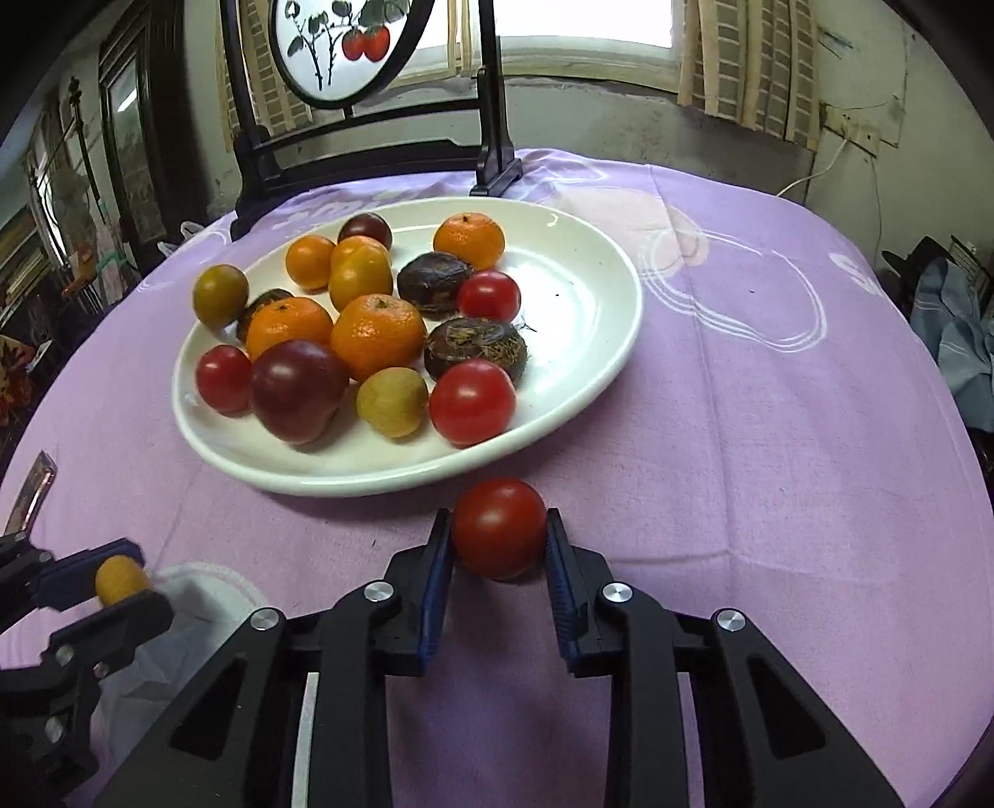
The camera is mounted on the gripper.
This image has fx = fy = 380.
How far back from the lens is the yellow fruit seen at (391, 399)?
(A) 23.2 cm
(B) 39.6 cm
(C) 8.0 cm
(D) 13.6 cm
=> (D)
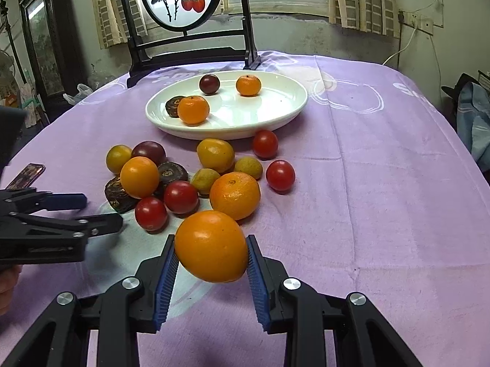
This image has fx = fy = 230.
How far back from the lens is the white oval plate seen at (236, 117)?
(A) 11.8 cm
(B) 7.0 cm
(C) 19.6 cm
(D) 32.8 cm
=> (D)
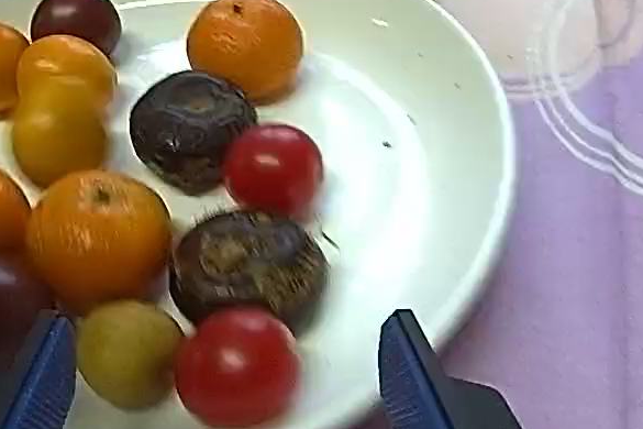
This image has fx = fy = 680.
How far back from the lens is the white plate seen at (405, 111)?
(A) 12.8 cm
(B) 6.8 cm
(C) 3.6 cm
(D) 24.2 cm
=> (D)
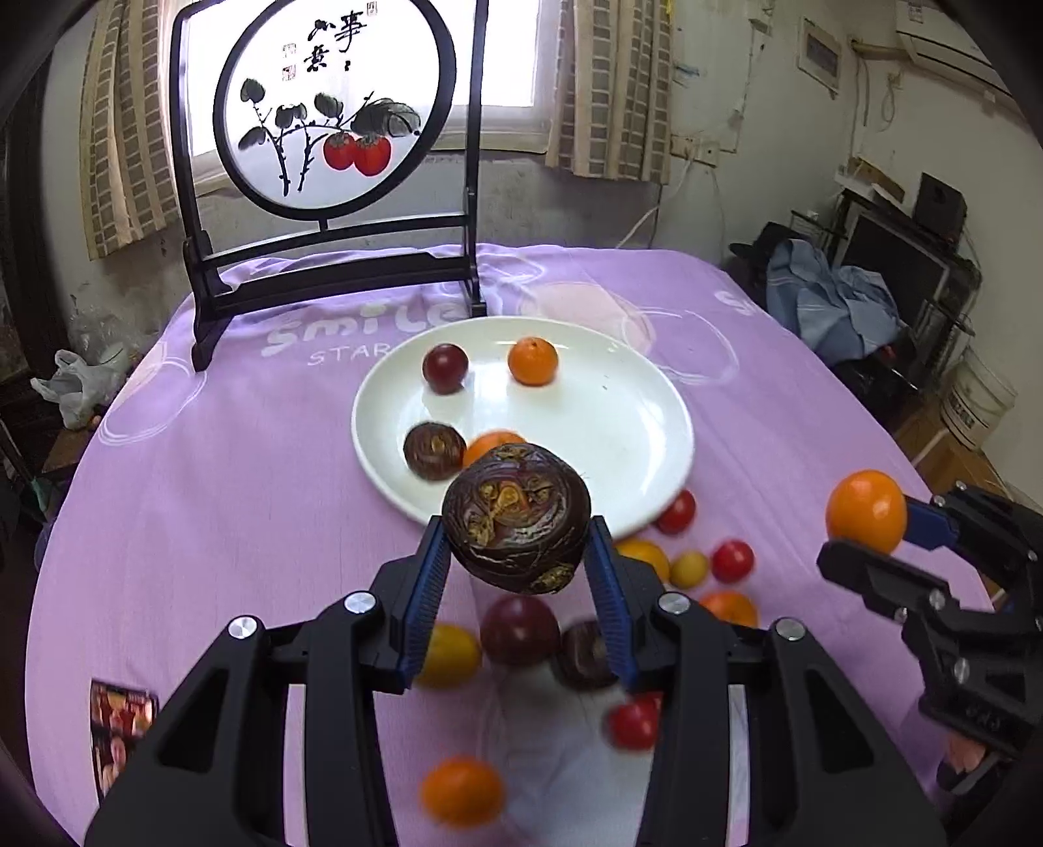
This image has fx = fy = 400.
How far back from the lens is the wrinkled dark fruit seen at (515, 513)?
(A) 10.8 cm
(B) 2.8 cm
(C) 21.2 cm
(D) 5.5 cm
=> (A)
